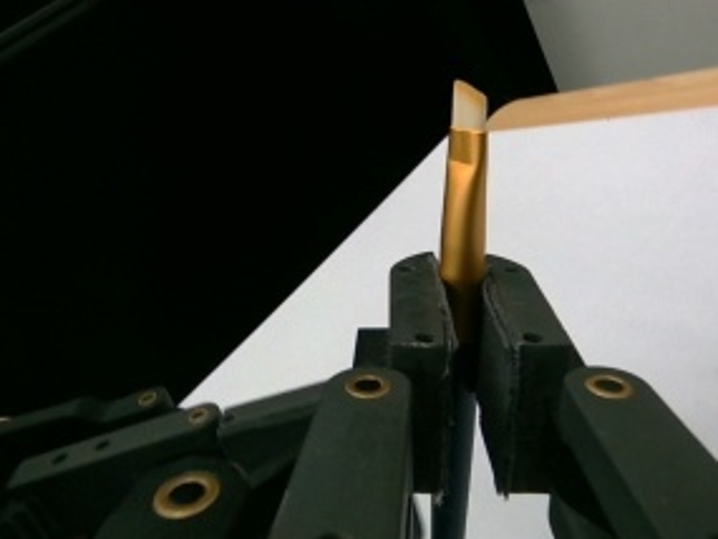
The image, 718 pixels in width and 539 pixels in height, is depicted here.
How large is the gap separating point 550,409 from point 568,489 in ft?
0.035

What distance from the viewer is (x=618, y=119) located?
0.423 m

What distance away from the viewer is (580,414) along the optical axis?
0.208 ft

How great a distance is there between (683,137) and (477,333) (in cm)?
34.3

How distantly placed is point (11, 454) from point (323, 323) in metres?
0.308

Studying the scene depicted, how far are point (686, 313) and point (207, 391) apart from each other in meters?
0.368

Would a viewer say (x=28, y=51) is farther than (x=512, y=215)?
Yes

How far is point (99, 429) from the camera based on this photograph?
0.477 feet

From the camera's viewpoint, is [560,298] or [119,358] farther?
[119,358]

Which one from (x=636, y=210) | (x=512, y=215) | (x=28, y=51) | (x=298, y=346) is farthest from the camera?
(x=28, y=51)

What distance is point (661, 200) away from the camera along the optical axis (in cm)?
32.4

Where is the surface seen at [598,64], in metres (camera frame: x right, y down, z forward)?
(0.684, -0.587, 1.501)

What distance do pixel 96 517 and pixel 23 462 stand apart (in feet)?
0.071

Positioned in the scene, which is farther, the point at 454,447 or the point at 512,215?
the point at 512,215

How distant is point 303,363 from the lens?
41.8cm

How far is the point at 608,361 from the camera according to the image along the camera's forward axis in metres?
0.261

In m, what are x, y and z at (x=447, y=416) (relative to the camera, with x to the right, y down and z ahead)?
(0.013, 0.022, 0.080)

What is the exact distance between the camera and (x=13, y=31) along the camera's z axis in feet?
3.328

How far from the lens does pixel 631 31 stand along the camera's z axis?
54.00 inches

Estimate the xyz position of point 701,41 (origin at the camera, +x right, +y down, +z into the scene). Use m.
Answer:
(0.846, -0.564, 1.272)

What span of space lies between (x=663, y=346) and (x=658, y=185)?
0.136m

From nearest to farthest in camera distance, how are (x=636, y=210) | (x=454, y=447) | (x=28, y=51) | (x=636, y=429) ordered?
(x=636, y=429), (x=454, y=447), (x=636, y=210), (x=28, y=51)

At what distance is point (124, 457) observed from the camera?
0.397 ft
